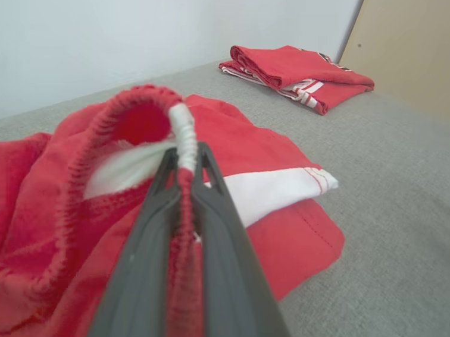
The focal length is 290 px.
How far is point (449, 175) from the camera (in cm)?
29.7
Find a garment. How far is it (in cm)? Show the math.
Location: (289, 69)
Endpoints: (233, 46), (350, 96)
Span in the image = √((350 - 233)² + (96 - 46)²) = 127 px
Physical span ≈ 18.2 cm
Distance from the camera = focal length · physical span / span in the image = 290 · 18.2 / 127 = 41.6 cm
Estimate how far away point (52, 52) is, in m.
0.465
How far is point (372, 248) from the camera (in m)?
0.205
